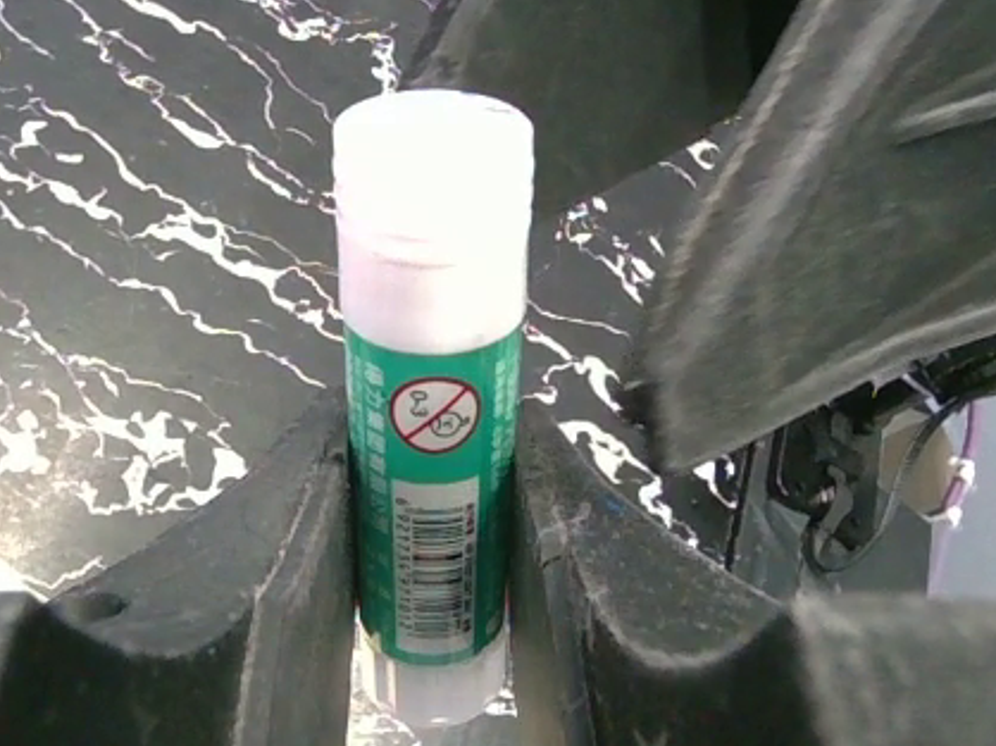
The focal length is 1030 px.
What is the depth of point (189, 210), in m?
0.485
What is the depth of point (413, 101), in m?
0.103
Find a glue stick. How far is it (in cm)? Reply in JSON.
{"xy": [427, 144], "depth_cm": 9.5}
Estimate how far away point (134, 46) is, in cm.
51.8
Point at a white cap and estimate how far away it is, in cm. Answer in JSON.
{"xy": [434, 694], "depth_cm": 12.4}
